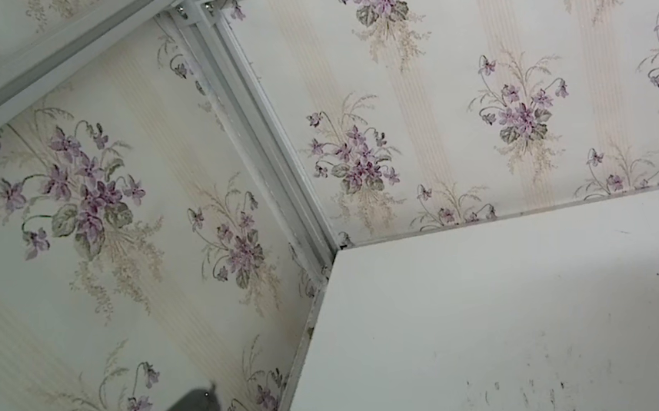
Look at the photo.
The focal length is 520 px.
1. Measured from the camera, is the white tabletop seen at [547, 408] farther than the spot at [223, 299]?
No
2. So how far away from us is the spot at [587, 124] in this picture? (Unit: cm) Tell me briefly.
About 57.7cm from the camera.
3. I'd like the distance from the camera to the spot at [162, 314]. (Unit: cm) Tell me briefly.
55.0cm, roughly.
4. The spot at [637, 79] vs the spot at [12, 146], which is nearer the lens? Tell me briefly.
That would be the spot at [12, 146].
